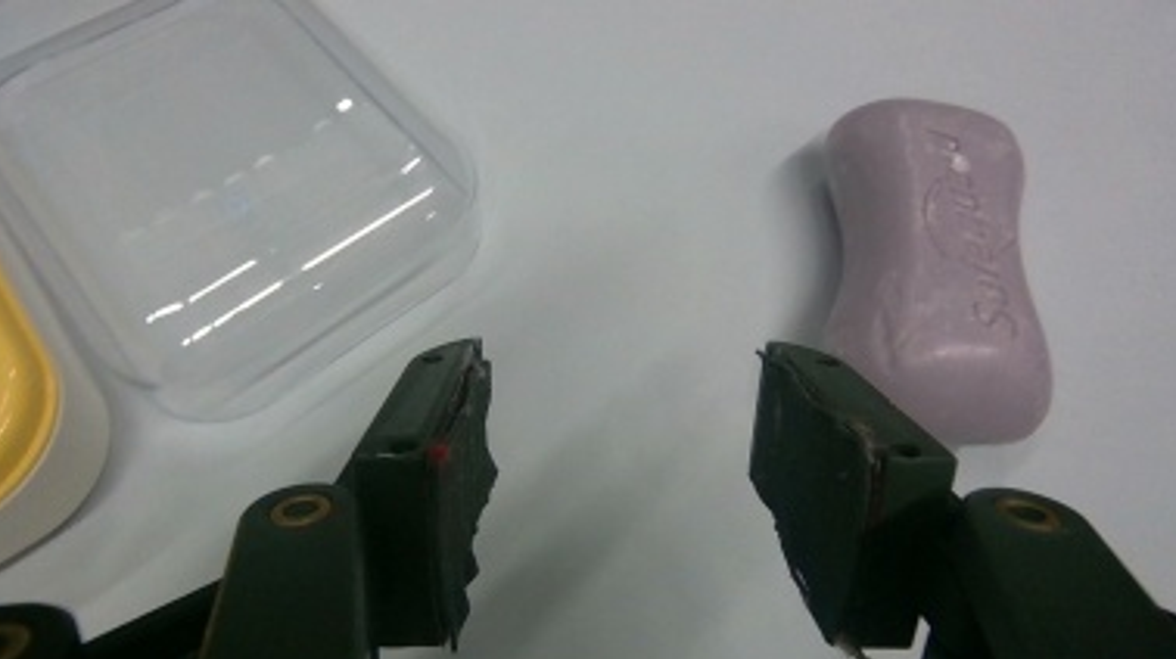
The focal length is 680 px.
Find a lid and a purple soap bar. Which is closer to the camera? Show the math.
Lid: pixel (228, 194), depth ≈ 17.9 cm
Purple soap bar: pixel (931, 327), depth ≈ 14.3 cm
Compare the depths: 14.3 < 17.9
Closer: purple soap bar
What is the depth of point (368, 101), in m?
0.195
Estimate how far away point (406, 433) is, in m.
0.078
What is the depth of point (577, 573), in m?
0.147
